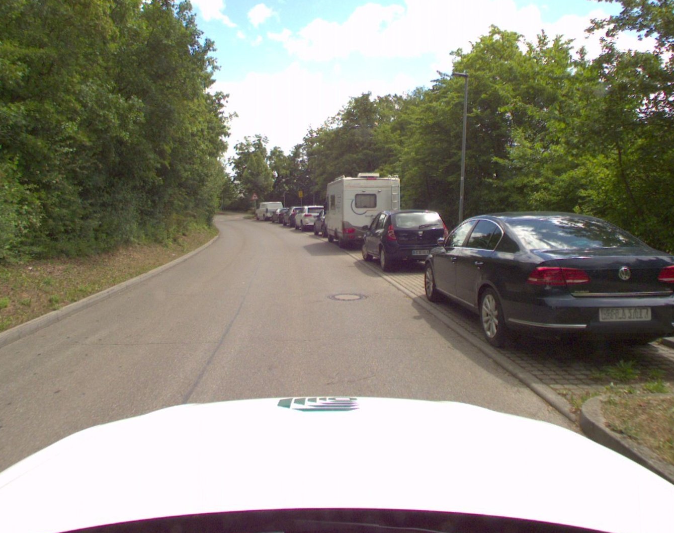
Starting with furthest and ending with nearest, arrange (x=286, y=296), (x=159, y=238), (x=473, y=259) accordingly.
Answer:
(x=159, y=238) > (x=286, y=296) > (x=473, y=259)

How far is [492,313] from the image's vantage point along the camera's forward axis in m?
5.63

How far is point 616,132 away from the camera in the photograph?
8.95m

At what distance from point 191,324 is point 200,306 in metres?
1.38

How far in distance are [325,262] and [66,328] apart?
29.4ft

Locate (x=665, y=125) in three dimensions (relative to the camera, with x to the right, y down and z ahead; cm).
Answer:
(591, -255, 895)

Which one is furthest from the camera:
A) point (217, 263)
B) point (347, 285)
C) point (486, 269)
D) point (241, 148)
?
point (241, 148)

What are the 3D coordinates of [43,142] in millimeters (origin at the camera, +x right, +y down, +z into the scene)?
(-5801, -2407, 9068)

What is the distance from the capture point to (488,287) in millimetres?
5787

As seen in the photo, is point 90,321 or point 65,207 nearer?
point 90,321

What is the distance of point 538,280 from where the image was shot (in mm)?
4834

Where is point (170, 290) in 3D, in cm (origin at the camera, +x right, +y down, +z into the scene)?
(-341, 45, 982)

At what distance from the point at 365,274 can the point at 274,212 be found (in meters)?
38.4

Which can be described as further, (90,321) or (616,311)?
(90,321)

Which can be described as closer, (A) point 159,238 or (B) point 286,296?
(B) point 286,296

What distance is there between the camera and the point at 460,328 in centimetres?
634

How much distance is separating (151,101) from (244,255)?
7.30 metres

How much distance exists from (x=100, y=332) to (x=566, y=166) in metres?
13.5

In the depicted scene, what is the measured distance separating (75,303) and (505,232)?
645 cm

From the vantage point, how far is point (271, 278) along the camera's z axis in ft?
38.1

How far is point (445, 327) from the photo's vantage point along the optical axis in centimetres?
653

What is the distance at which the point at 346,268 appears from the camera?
44.6 ft

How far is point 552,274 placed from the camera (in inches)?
187
